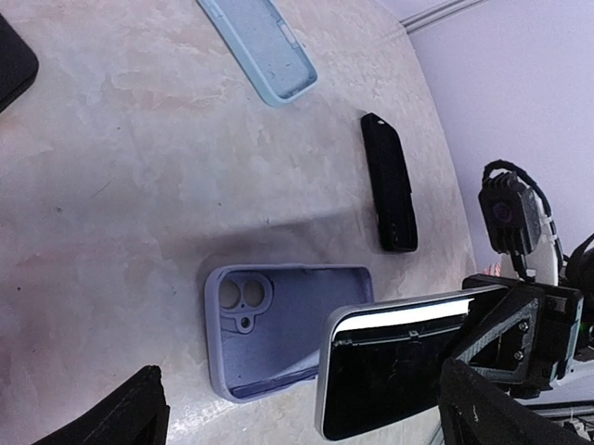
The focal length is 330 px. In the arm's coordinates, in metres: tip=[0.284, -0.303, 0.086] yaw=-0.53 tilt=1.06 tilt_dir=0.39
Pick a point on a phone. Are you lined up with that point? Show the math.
Phone: pixel (382, 349)
Spot straight below the gripper: (183, 361)
Offset right in the picture ≈ 0.061 m
Offset up in the picture ≈ 0.006 m
Picture right, in the arm's axes = (cos(yaw), sin(yaw)) = (cos(-0.53), sin(-0.53)) = (0.863, -0.506)
Picture up, in the arm's axes = (-sin(yaw), cos(yaw)) = (0.506, 0.863)
Move = offset right × picture right + offset up × picture up = 0.061 × (0.863, -0.506) + 0.006 × (0.506, 0.863) = (0.056, -0.026) m
New position = tip + move = (0.284, -0.303) + (0.056, -0.026) = (0.340, -0.329) m
Length of the move = √(0.056² + (-0.026)²) = 0.062 m
Lined up (within 0.02 m)? 0.062 ≥ 0.02, so no
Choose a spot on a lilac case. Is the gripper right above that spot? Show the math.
Lilac case: pixel (264, 338)
Spot straight below the gripper: (183, 361)
Offset right in the picture ≈ 0.053 m
Offset up in the picture ≈ 0.011 m
Picture right, in the arm's axes = (cos(yaw), sin(yaw)) = (cos(-0.53), sin(-0.53)) = (0.863, -0.506)
Picture up, in the arm's axes = (-sin(yaw), cos(yaw)) = (0.506, 0.863)
Move = offset right × picture right + offset up × picture up = 0.053 × (0.863, -0.506) + 0.011 × (0.506, 0.863) = (0.051, -0.017) m
New position = tip + move = (0.284, -0.303) + (0.051, -0.017) = (0.335, -0.320) m
Length of the move = √(0.051² + (-0.017)²) = 0.054 m
Lined up (within 0.02 m)? 0.054 ≥ 0.02, so no
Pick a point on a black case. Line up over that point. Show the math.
Black case: pixel (391, 183)
Spot straight below the gripper: (183, 361)
Offset right in the picture ≈ 0.225 m
Offset up in the picture ≈ 0.166 m
Picture right, in the arm's axes = (cos(yaw), sin(yaw)) = (cos(-0.53), sin(-0.53)) = (0.863, -0.506)
Picture up, in the arm's axes = (-sin(yaw), cos(yaw)) = (0.506, 0.863)
Move = offset right × picture right + offset up × picture up = 0.225 × (0.863, -0.506) + 0.166 × (0.506, 0.863) = (0.278, 0.029) m
New position = tip + move = (0.284, -0.303) + (0.278, 0.029) = (0.562, -0.274) m
Length of the move = √(0.278² + 0.029²) = 0.280 m
Lined up already (within 0.02 m)? 0.280 ≥ 0.02, so no
